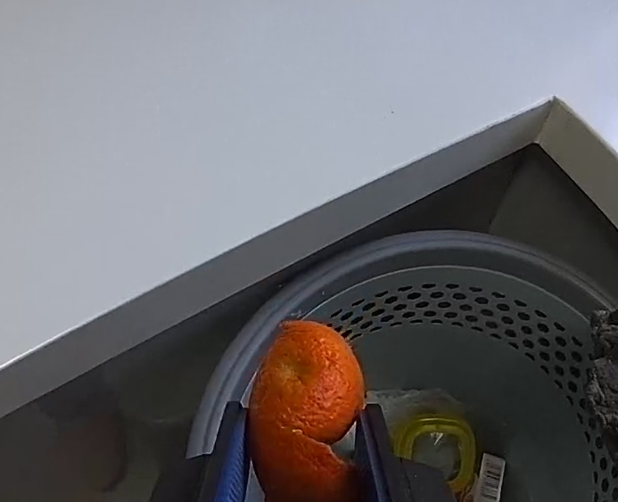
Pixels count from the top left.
the spot at pixel x=517, y=217 ↔ the perforated bin at x=481, y=309 distance: 9 cm
more distant of the perforated bin at x=481, y=309 / the counter at x=169, y=61: The perforated bin
camera range to the spot at pixel x=382, y=493: 8 cm
viewer distance to the spot at pixel x=267, y=322: 27 cm
viewer distance to the spot at pixel x=168, y=53: 27 cm
